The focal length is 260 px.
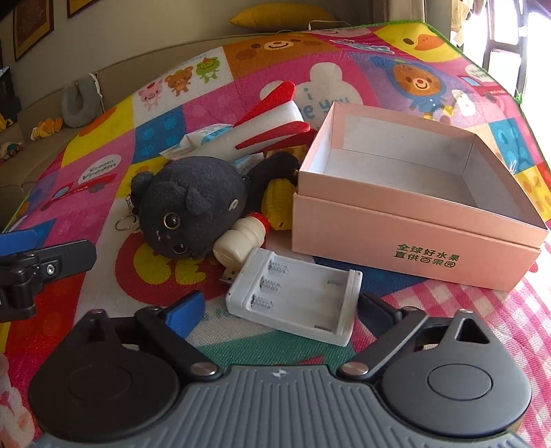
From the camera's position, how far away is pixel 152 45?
93.6cm

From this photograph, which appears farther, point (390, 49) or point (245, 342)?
point (390, 49)

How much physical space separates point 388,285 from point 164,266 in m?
0.167

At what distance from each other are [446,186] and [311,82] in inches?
9.49

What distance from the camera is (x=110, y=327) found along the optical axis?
0.222ft

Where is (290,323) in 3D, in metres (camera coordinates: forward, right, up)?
(0.138, 0.006, -0.050)

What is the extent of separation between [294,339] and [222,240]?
0.080 m

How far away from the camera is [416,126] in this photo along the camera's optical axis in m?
0.263

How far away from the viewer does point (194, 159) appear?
0.170m

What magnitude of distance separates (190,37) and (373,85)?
1.111 metres

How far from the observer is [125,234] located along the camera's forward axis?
0.213 metres

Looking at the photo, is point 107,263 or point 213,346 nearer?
point 213,346

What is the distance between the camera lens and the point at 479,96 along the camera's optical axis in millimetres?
297

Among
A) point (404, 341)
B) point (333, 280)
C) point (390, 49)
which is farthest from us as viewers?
point (390, 49)

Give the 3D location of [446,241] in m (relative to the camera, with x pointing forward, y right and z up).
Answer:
(0.140, 0.107, -0.005)

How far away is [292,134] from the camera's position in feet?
0.636

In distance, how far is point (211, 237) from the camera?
0.546 feet

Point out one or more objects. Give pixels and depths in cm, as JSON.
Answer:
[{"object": "small white bottle", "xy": [239, 240], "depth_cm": 17.2}, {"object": "open pink box", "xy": [418, 238], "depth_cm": 14.6}, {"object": "black plush cat", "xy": [193, 207], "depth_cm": 14.7}, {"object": "white battery holder", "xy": [296, 298], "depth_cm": 15.3}, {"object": "red-and-white rocket toy", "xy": [262, 131], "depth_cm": 20.3}, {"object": "yellow knitted toy", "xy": [277, 200], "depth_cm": 19.8}]
